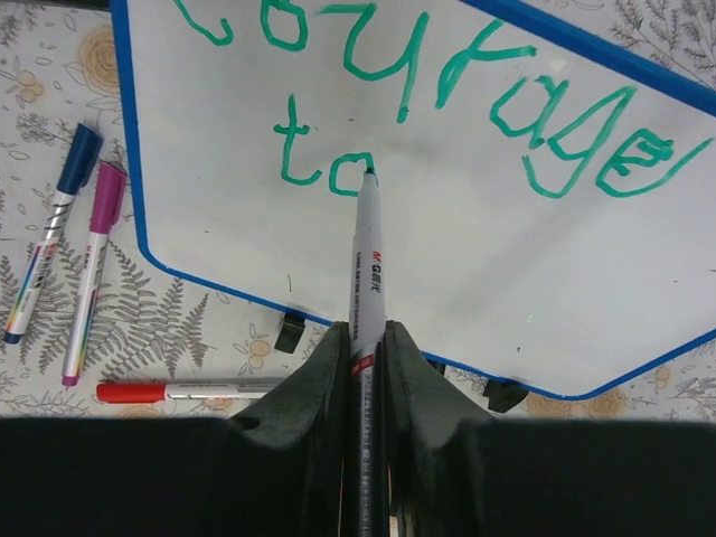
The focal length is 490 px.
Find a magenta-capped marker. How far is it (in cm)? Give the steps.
Position in the image: (109, 195)
Endpoints: (102, 232), (114, 164)
Apparent size = √((114 - 102)² + (232 - 164)²) = 69 px
Actual size ≈ 4.2 cm
Distance from the camera = focal length · actual size / apparent size = 490 · 4.2 / 69 = 29.8 cm
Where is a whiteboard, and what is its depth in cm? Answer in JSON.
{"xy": [603, 224], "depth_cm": 20.0}
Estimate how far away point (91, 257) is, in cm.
29.2
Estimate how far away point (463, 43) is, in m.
0.151
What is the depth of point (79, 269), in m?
0.302
